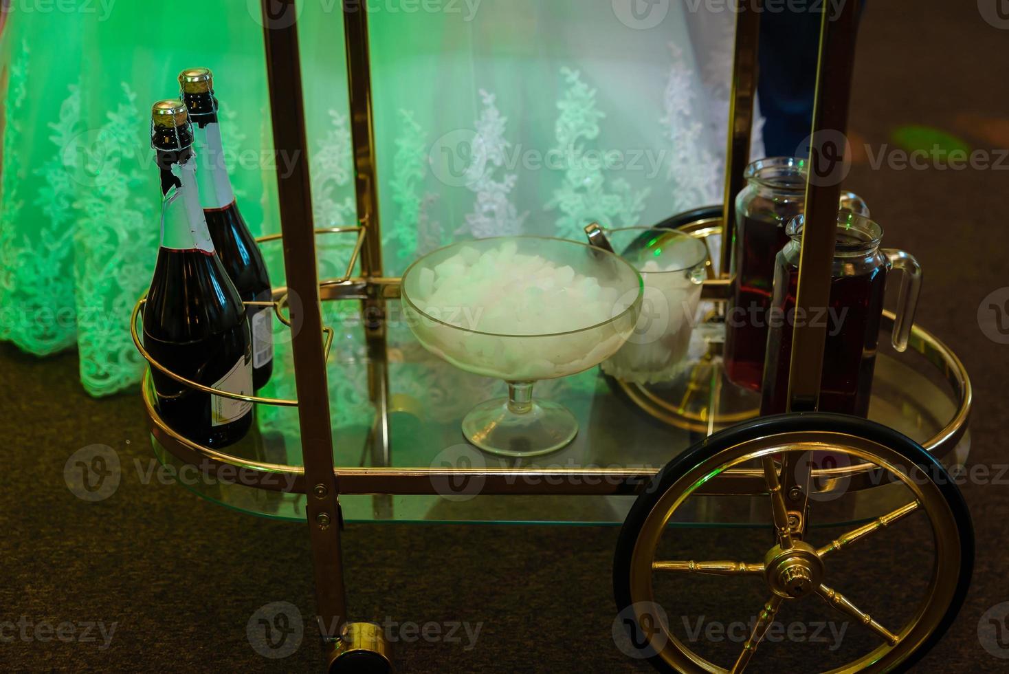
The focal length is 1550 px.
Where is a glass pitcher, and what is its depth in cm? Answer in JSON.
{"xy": [759, 257], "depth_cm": 147.2}
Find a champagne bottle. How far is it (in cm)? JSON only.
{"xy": [192, 302], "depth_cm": 142.5}
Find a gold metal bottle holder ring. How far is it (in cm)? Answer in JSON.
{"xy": [278, 312], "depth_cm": 143.1}
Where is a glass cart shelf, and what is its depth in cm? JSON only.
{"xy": [599, 441], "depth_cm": 145.1}
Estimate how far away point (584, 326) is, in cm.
138.4
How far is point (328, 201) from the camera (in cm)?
187.9
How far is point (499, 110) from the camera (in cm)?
185.0
